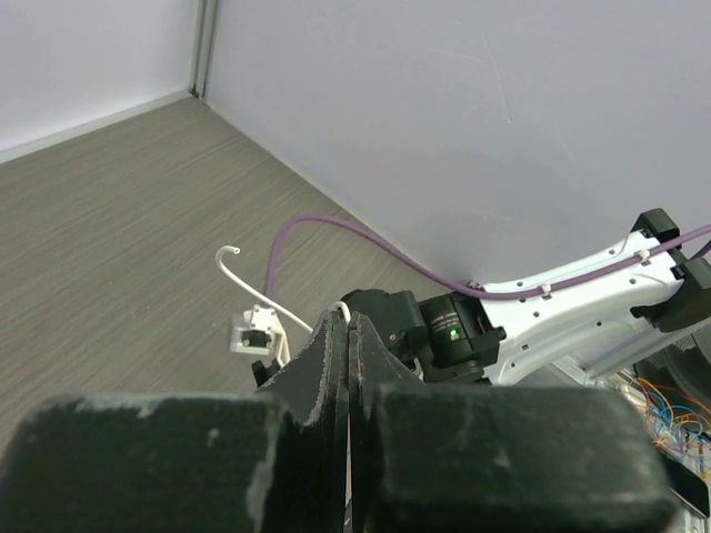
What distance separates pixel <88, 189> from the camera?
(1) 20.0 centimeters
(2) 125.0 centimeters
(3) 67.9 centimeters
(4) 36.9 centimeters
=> 3
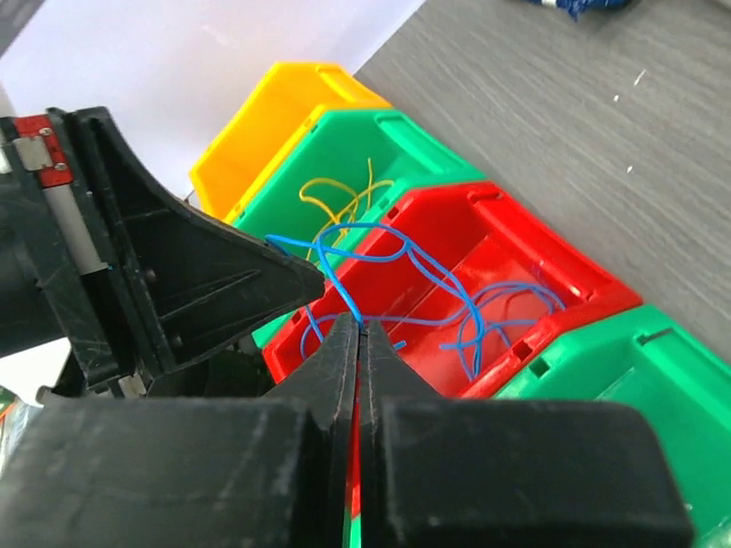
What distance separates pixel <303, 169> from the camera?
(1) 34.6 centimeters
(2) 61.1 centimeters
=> 1
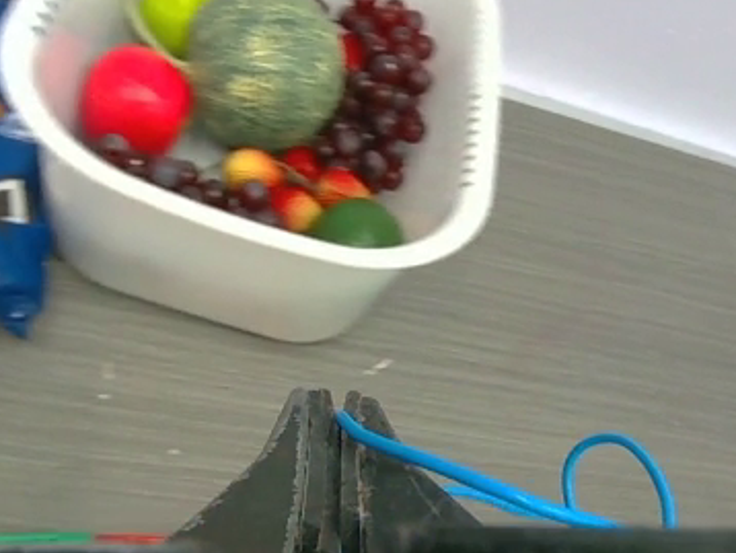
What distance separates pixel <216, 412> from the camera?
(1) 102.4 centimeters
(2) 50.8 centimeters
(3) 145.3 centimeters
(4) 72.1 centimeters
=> 2
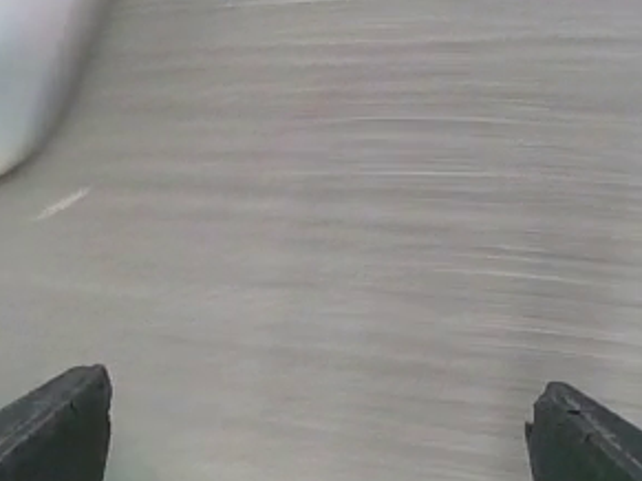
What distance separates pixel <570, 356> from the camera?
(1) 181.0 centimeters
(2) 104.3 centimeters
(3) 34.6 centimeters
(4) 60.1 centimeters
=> 3
